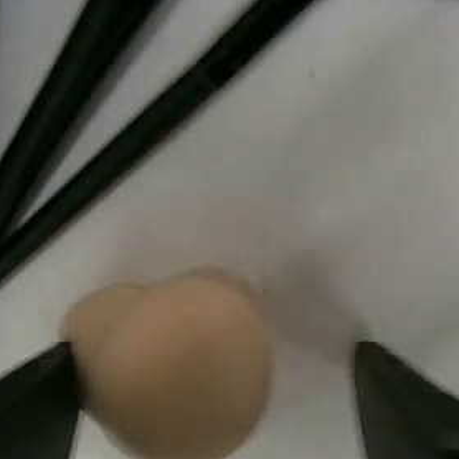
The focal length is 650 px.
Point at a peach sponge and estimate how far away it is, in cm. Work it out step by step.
Location: (170, 372)
Edges: (83, 400), (272, 339)
Span in the image = sqrt((272 - 83)^2 + (400 - 339)^2) = 199 px
Actual span: about 4.1 cm
Depth = focal length * actual span / span in the image = 650 * 4.1 / 199 = 13.4 cm
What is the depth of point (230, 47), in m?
0.122
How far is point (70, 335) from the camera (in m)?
0.152
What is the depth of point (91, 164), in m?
0.138
